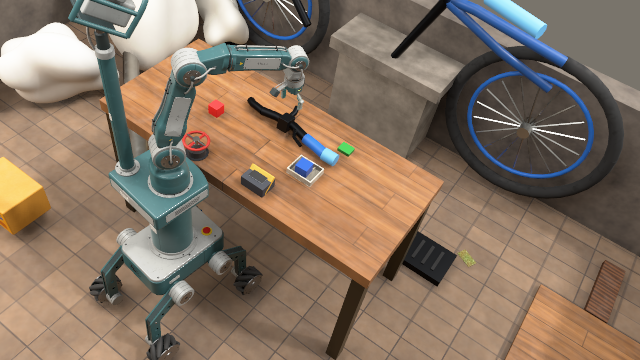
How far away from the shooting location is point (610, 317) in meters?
2.942

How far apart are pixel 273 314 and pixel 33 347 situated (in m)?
1.077

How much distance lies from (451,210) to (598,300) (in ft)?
2.988

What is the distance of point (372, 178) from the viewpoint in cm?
230.0

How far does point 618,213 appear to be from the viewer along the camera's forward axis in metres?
3.146

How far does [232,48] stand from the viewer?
1716 millimetres

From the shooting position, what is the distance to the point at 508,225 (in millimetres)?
3255

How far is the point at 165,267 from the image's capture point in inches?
89.09

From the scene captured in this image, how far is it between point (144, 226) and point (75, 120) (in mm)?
915

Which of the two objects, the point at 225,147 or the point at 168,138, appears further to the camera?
the point at 225,147

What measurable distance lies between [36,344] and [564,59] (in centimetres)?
276.9

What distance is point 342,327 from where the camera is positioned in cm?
234.2

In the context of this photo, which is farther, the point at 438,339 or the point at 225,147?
the point at 438,339

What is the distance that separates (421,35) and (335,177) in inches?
53.35

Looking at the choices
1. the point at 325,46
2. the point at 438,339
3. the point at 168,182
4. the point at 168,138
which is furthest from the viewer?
the point at 325,46

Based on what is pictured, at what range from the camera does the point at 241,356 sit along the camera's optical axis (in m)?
2.535

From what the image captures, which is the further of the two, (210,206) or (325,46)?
(325,46)

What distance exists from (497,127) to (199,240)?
1911 millimetres

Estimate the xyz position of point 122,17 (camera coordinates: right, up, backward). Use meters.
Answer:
(-0.568, 0.467, -1.577)

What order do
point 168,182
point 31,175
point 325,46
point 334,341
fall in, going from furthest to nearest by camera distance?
1. point 325,46
2. point 31,175
3. point 334,341
4. point 168,182

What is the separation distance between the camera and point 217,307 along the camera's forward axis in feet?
8.772

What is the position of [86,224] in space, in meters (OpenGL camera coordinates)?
(-1.221, -0.233, -2.871)

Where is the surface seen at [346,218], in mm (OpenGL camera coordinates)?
(104, -151, -2148)
